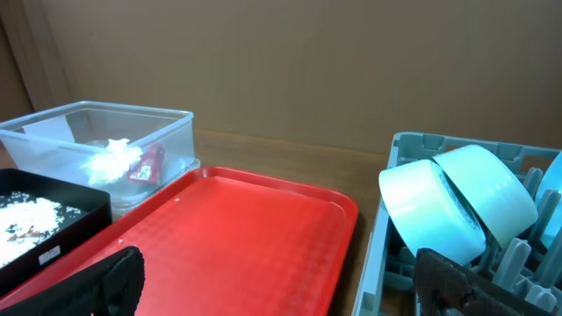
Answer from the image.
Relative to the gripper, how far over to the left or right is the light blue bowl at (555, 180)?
32.4 cm right to line up with the light blue bowl at (555, 180).
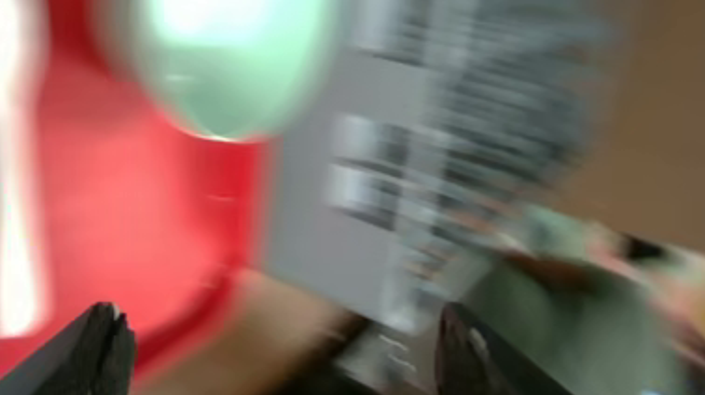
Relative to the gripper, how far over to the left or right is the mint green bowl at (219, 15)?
3.3 cm left to line up with the mint green bowl at (219, 15).
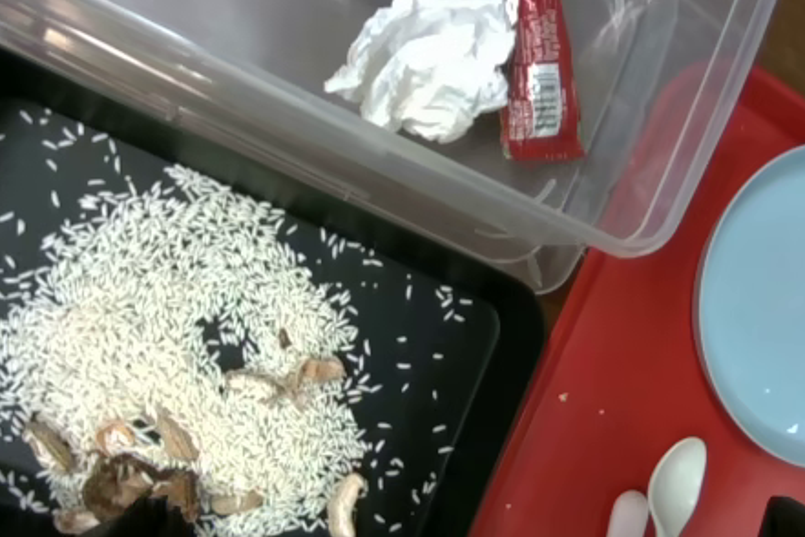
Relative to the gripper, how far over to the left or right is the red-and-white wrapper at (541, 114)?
3.1 cm right to line up with the red-and-white wrapper at (541, 114).
